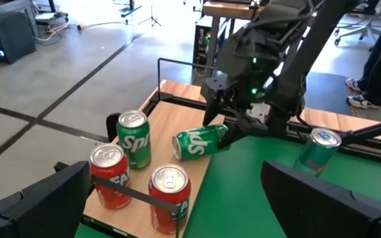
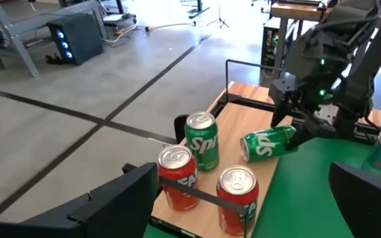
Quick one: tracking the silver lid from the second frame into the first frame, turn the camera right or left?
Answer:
Left.
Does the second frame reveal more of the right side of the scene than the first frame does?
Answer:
No.
